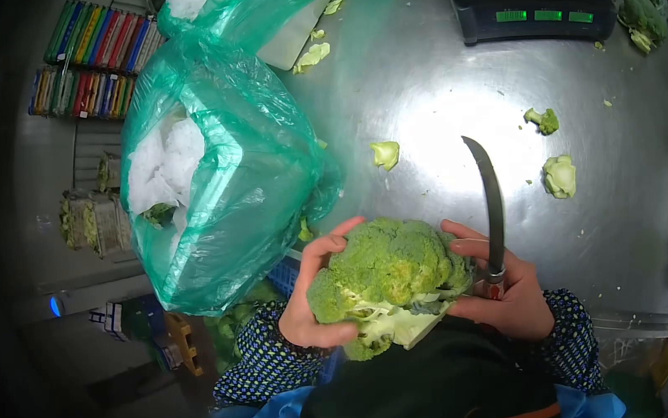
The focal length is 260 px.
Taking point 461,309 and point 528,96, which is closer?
point 461,309

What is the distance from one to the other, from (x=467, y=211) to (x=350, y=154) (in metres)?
0.246

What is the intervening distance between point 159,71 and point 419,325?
719 mm

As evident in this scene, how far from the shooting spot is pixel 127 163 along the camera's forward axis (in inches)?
20.58

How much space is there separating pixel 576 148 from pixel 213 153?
23.20 inches

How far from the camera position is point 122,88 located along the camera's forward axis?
5.774 ft

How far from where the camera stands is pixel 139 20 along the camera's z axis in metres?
1.504

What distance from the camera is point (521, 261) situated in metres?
0.169

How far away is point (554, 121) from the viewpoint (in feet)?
0.890

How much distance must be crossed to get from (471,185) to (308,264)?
306 mm

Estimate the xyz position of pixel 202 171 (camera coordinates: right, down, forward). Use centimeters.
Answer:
(-19.8, -5.5, 34.7)

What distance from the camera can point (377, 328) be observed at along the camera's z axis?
0.677ft

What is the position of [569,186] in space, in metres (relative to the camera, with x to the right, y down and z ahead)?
(0.368, -0.030, 0.271)

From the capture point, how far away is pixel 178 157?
40.6cm

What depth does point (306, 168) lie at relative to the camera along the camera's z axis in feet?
1.494

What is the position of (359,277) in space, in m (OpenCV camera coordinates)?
(0.018, 0.049, 0.178)

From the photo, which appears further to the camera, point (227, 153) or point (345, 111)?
point (345, 111)

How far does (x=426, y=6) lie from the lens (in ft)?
1.217

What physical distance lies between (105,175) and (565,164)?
3958mm

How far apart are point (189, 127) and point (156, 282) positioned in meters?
0.330
